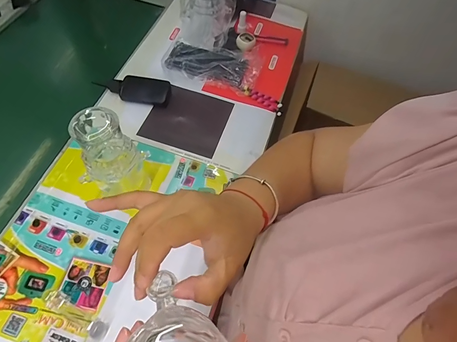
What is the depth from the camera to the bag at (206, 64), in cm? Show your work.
Edges: (171, 49), (258, 76)
Real span across the view: about 18.9 cm
Span in the image = sqrt((258 - 171)^2 + (76 - 49)^2) = 91 px
Focal length: about 290 px
Depth = focal length * real span / span in the image = 290 * 18.9 / 91 = 60.2 cm
